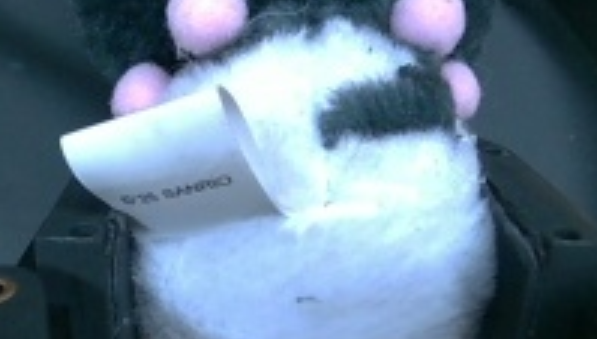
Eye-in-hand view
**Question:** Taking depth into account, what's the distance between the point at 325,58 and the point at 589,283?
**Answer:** 39 mm

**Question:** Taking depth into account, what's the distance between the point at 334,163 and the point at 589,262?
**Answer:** 31 mm

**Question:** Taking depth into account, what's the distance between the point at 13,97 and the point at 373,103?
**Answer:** 122 mm

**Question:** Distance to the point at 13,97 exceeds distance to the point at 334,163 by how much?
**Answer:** 92 mm

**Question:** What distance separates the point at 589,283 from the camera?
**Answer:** 76 mm

